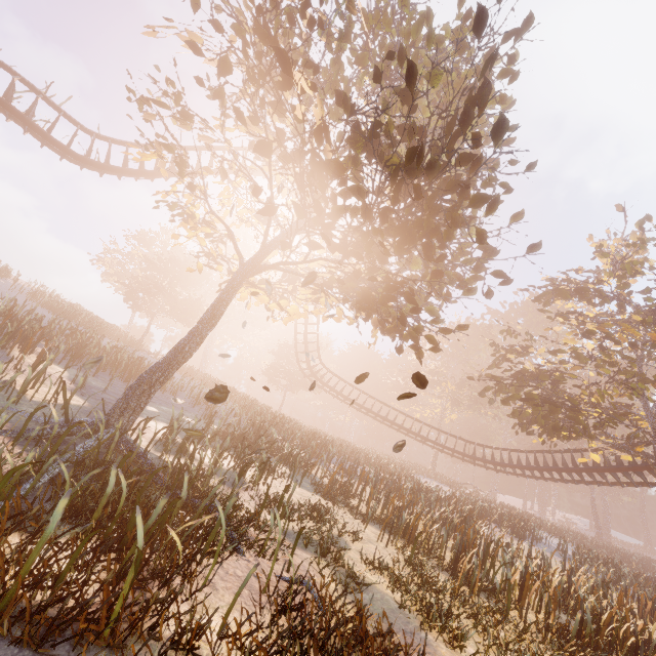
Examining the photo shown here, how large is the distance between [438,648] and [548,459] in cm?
5829

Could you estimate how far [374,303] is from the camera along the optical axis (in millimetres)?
10570

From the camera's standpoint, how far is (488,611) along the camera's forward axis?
739 cm

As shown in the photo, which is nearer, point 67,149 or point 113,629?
point 113,629

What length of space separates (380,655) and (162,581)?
9.72 ft

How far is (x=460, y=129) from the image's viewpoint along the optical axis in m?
6.08

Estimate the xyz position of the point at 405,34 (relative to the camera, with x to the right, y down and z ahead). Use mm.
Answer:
(2020, -7666, 8562)

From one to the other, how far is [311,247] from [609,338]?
1605 cm

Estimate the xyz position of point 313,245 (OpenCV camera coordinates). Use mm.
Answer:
(-379, -2107, 8375)

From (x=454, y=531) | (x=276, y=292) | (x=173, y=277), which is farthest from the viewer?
(x=173, y=277)

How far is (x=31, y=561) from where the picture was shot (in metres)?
2.95

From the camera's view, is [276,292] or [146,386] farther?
[276,292]

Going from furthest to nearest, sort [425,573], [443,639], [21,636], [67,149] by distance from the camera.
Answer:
[67,149] → [425,573] → [443,639] → [21,636]

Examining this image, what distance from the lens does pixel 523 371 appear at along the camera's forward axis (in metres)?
20.5

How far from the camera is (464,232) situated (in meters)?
7.40

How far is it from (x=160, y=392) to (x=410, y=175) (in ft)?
50.1

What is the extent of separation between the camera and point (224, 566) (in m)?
5.05

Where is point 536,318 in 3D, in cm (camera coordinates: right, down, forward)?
(3915, -183, 6156)

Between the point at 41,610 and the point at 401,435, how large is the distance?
76.8 m

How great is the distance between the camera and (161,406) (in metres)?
13.8

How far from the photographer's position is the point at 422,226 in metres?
6.77

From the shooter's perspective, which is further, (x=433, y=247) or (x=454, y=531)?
(x=454, y=531)

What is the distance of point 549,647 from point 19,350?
57.4 feet
